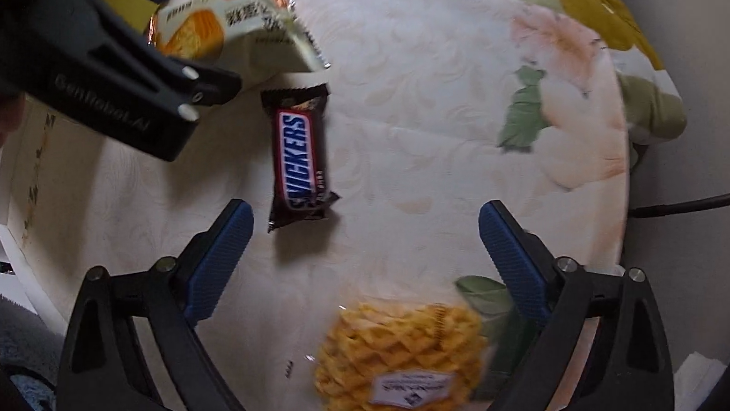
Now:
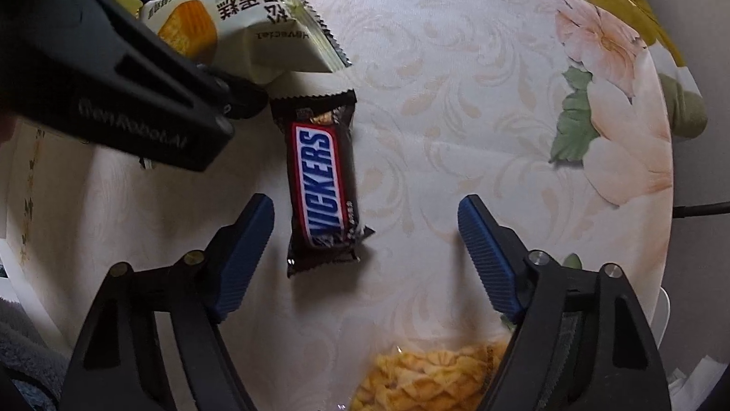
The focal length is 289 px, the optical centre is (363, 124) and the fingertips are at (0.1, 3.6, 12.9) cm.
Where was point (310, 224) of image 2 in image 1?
[287, 188]
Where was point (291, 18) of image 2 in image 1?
[282, 28]
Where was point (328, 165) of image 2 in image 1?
[303, 142]
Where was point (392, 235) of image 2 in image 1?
[355, 203]
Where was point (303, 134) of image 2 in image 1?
[285, 117]
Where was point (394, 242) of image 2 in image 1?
[357, 209]
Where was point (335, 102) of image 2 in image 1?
[312, 94]
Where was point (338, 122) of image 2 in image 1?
[314, 109]
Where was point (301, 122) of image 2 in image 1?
[284, 109]
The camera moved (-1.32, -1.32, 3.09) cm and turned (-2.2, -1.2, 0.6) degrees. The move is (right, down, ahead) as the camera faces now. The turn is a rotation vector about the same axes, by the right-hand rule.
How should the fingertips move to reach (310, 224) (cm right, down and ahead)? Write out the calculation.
Same point in image 1: (287, 188)
Lens distortion: small
Without the rotation = (287, 188) rotated by (2.2, 1.2, -0.6) degrees = (295, 177)
Disparity in y = 177 − 224 = -47 px
Pixels from centre = 177 − 124 = 53 px
Depth = (focal length × move down − pixels from centre × move ahead) / disparity = (289 × (-1.32) − 53 × 3.09) / (-47) = (-381.48 − 163.77) / (-47) = -545.25 / (-47) = 11.6 cm
Right of the camera ≈ -2.3 cm
Down from the camera ≈ 4.2 cm
Offset = (right, down, depth) − fingertips = (-2.3, 4.2, 11.6) − (0.1, 3.6, 12.9) = (-2.4, 0.6, -1.3) cm
Would closing now pinch that exact spot? maybe
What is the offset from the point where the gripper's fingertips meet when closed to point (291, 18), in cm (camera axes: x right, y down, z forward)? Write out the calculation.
Same point in image 1: (282, 28)
Lens distortion: small
Without the rotation = (282, 28) rotated by (2.2, 1.2, -0.6) degrees = (286, 17)
Disparity in x = 286 − 291 = -5 px, too small to triangulate
Depth by eye ≈ 11.2 cm
Right of the camera ≈ -3.0 cm
Down from the camera ≈ -4.4 cm
Offset = (right, down, depth) − fingertips = (-3.0, -4.4, 11.2) − (0.1, 3.6, 12.9) = (-3.1, -8.0, -1.7) cm
Would closing now pinch that exact spot? no
